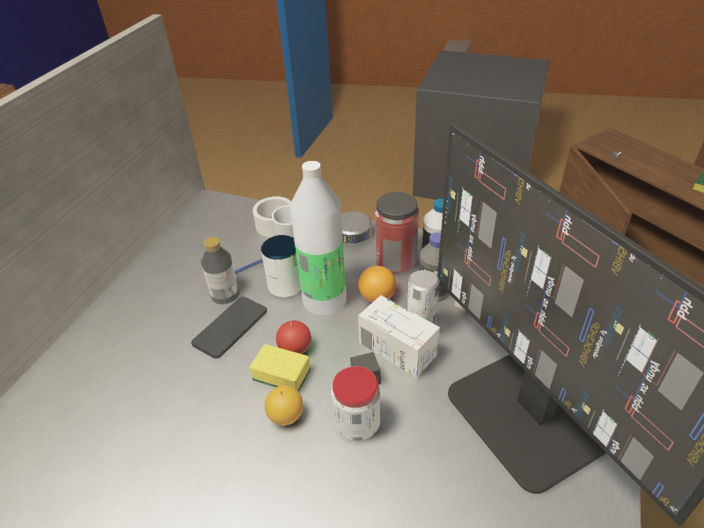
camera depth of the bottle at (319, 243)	98.6 cm
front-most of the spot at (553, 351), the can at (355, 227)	the spot at (553, 351)
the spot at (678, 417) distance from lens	61.9 cm
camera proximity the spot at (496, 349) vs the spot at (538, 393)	the spot at (538, 393)
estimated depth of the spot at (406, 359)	97.3 cm
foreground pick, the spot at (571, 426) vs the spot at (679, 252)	the spot at (571, 426)
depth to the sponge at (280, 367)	96.6 cm
